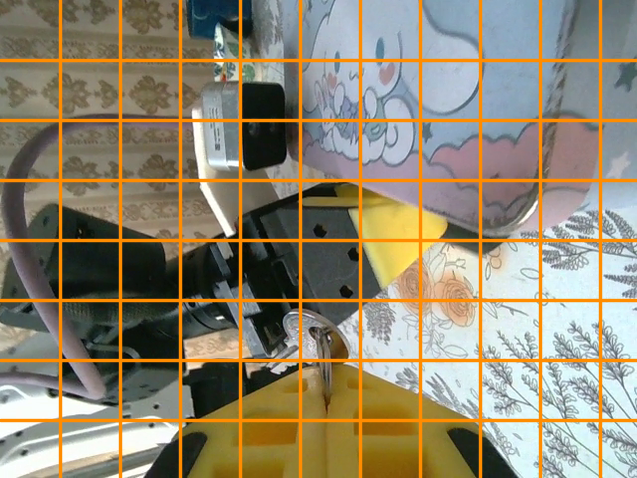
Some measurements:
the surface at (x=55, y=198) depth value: 670 mm
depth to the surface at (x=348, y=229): 158 mm
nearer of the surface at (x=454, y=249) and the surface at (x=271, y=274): The surface at (x=271, y=274)
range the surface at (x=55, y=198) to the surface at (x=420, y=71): 747 mm
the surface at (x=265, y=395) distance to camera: 76 mm
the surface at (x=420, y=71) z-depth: 107 mm
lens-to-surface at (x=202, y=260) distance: 212 mm
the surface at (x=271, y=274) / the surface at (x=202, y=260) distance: 52 mm
